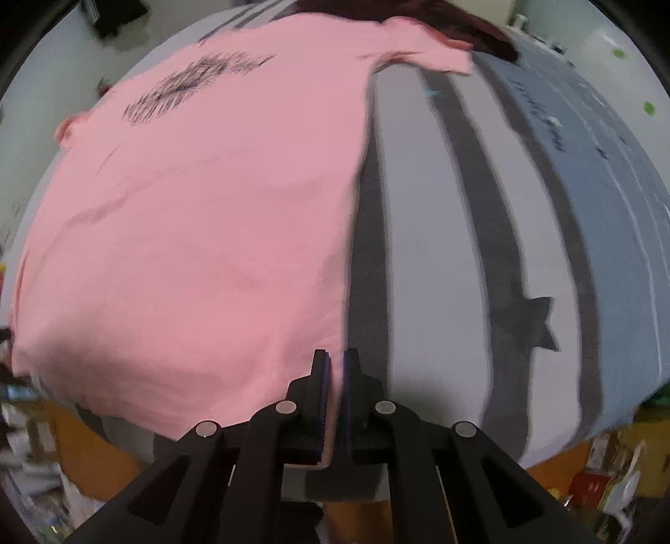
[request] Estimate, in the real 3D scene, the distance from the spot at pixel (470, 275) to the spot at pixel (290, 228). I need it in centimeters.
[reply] about 11.2 cm
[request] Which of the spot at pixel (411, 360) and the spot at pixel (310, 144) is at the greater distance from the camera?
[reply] the spot at pixel (310, 144)
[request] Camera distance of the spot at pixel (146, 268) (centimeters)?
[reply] about 15.0 cm
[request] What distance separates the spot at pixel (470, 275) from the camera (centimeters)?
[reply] about 13.8 cm
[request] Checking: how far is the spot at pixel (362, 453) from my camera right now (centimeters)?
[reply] about 6.7 cm
